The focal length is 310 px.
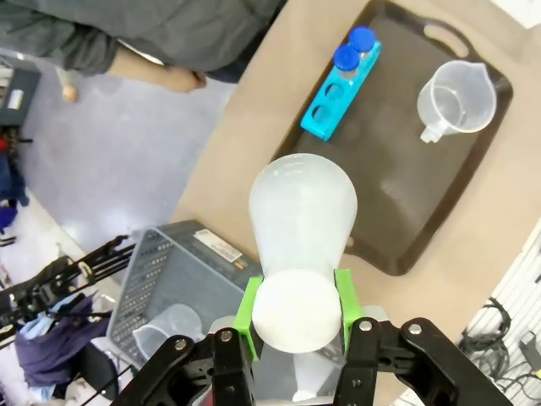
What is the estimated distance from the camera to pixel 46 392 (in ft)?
4.14

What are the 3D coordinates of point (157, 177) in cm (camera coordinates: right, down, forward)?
(-64.3, -17.2, 163.3)

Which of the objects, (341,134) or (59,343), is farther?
(59,343)

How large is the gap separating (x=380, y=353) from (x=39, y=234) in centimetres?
276.7

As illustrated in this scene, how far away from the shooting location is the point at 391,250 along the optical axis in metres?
0.49

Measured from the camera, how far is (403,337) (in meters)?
0.09

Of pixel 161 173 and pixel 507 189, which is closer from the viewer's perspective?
pixel 507 189

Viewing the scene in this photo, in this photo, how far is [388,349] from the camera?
9.3cm

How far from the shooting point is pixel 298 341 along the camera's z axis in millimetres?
117

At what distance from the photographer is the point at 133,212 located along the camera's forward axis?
5.623 ft

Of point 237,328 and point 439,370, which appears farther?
point 237,328

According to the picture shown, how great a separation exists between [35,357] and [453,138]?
2075 mm

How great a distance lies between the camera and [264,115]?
1.674 feet

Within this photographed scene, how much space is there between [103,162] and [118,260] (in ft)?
2.80

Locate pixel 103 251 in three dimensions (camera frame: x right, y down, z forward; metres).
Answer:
(-0.906, 0.234, 1.466)

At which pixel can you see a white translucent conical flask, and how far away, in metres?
(303, 211), 0.173 metres

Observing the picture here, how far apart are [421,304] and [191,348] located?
506mm

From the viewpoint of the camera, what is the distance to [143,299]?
1.964 ft
